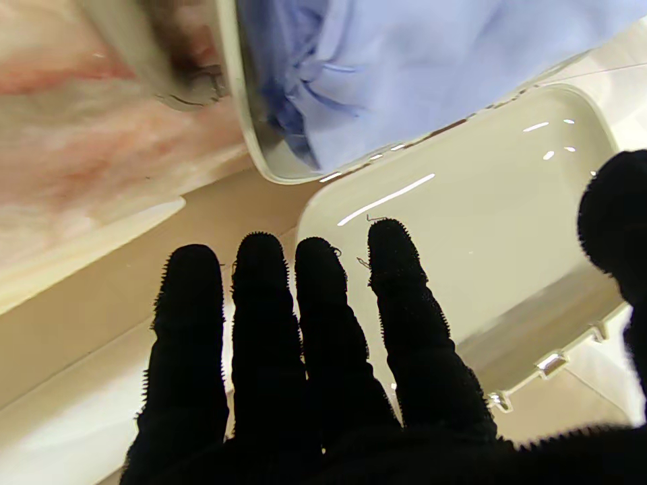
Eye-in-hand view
Prompt: Give me the range from the camera to point column 3, row 367.
Response: 26 cm

Prompt: Report the depth value at point column 111, row 444.
Response: 24 cm

Prompt: farther from camera: point column 495, row 63 or point column 563, row 159?
Response: point column 563, row 159

Prompt: In this picture, how far from the camera is point column 125, row 367?
Response: 26 cm

Prompt: In this picture, how far from the camera is point column 503, row 250?
Response: 31 cm

